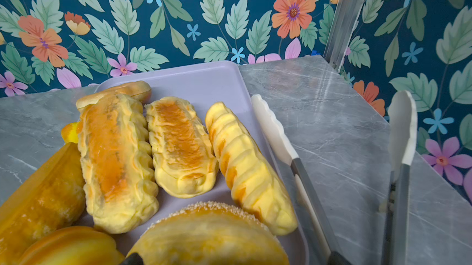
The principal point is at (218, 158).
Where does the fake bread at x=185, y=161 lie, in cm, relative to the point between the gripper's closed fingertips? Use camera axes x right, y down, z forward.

(-4.6, -4.6, 8.8)

